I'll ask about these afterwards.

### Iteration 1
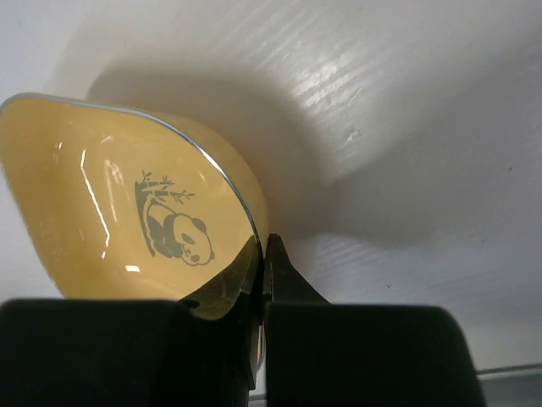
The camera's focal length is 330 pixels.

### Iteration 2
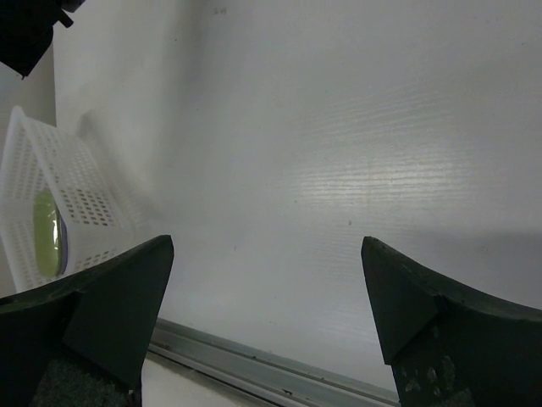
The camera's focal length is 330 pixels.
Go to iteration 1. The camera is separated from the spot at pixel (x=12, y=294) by 315 millimeters.
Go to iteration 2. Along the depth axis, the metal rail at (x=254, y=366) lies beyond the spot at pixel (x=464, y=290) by 283 millimeters.
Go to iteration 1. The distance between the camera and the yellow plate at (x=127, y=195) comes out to 182 millimeters.
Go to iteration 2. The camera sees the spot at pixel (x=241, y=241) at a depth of 368 millimeters.
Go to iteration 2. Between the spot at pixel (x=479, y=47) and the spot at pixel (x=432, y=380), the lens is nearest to the spot at pixel (x=432, y=380).
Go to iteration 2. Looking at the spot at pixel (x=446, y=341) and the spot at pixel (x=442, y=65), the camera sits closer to the spot at pixel (x=446, y=341).
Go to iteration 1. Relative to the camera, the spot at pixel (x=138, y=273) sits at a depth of 208 millimeters.
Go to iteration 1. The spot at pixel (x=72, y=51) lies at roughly 161 millimeters from the camera.
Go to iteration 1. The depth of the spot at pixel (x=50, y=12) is 157 millimeters.
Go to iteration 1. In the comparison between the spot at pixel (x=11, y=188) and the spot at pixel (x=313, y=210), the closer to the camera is the spot at pixel (x=313, y=210).
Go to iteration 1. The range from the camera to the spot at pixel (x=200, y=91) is 142 millimeters.
